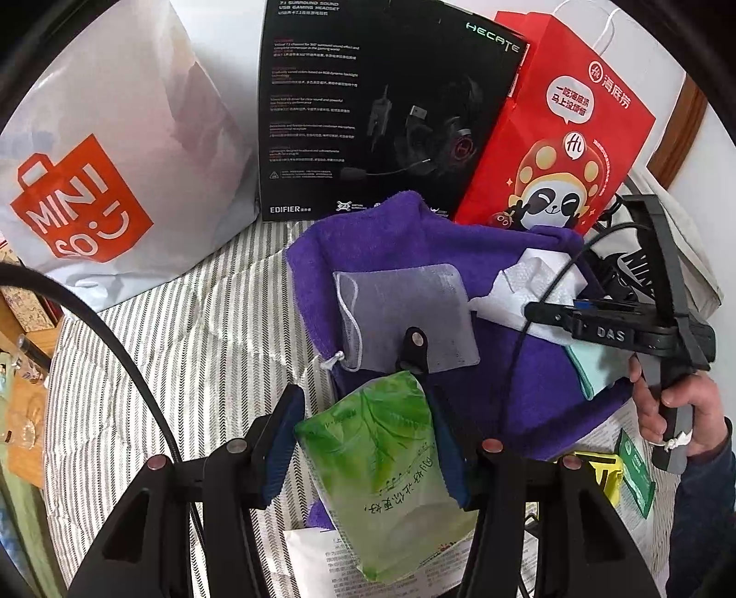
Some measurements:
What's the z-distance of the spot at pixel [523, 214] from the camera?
about 27.3 centimeters
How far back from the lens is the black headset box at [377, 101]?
about 17.2 centimeters
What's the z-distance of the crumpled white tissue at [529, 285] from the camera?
about 23.4 centimeters
